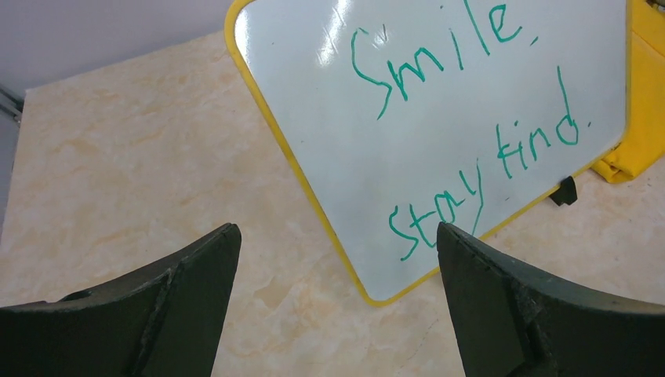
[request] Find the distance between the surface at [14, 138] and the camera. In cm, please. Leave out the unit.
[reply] 53.4
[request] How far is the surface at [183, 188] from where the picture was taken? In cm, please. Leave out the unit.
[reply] 43.9
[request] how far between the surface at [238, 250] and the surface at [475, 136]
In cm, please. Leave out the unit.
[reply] 23.5
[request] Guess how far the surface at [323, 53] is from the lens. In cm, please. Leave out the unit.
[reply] 22.7
